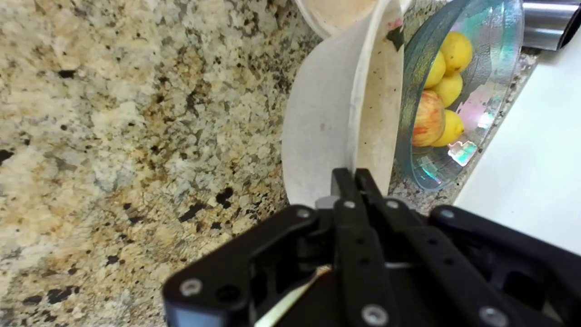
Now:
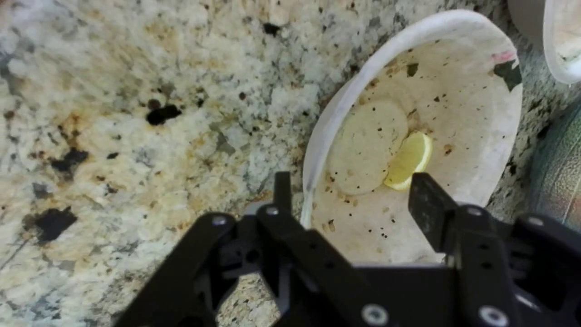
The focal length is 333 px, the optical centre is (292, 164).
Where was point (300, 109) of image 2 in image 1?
[124, 120]
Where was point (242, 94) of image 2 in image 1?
[62, 124]
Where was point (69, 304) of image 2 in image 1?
out of view
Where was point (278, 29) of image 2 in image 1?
[73, 69]
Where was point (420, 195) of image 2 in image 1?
on the gripper
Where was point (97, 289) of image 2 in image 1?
[0, 286]
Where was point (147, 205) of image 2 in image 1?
[14, 220]
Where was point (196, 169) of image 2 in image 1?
[46, 186]
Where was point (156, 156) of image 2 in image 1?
[5, 186]
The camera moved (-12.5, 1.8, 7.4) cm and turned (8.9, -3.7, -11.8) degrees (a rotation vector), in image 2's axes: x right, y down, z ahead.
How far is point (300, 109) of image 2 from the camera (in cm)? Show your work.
In image 1: (124, 120)
Lens distortion: small
Corrected for the turn = (124, 120) rotated by (-8.9, 3.7, 11.8) degrees = (159, 142)
Parallax in x = 159 - 300 = -141 px
Pixels from centre = 159 - 292 = -133 px
Depth = (focal length * move right - pixels from centre * move ahead) / parallax = (333 * (-12.5) - (-133) * 7.4) / (-141) = (-4162.5 - (-984.2)) / (-141) = -3178.3 / (-141) = 22.5 cm
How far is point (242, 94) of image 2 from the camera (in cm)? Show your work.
In image 1: (62, 124)
Lens distortion: small
Corrected for the turn = (62, 124) rotated by (-8.9, 3.7, 11.8) degrees = (103, 135)
Parallax in x = 103 - 242 = -139 px
Pixels from centre = 103 - 292 = -189 px
Depth = (focal length * move right - pixels from centre * move ahead) / parallax = (333 * (-12.5) - (-189) * 7.4) / (-139) = (-4162.5 - (-1398.6)) / (-139) = -2763.9 / (-139) = 19.9 cm
